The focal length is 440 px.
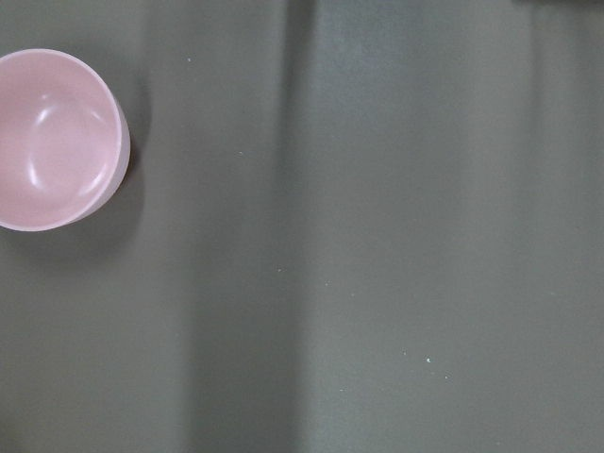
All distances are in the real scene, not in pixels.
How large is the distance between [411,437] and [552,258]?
17.9 centimetres

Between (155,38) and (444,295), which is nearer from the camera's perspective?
(444,295)

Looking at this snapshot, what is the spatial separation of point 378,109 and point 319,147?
0.06 m

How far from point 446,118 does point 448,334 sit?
6.78 inches

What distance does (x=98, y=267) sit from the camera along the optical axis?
0.37 meters

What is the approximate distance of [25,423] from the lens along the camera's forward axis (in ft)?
1.21

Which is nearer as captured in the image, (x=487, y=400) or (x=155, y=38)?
(x=487, y=400)

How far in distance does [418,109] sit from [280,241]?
0.15 meters

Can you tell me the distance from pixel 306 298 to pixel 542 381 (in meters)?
0.19

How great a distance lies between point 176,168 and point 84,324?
0.15 meters

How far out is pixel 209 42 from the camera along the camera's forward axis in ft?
1.21

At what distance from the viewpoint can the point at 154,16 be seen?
373 mm

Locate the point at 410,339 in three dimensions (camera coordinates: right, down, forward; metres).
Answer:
(0.085, 0.091, 0.346)

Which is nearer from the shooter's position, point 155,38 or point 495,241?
point 495,241

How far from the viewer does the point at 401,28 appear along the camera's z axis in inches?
14.03

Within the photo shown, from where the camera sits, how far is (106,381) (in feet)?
1.19

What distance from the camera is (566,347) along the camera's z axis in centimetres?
33.7

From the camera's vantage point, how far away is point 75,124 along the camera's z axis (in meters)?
0.37

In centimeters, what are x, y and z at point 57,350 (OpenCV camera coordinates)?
(-20.8, 10.6, 36.7)

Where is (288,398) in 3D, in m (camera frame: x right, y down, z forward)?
(-0.012, 0.140, 0.351)

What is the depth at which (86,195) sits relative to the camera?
36.3 cm
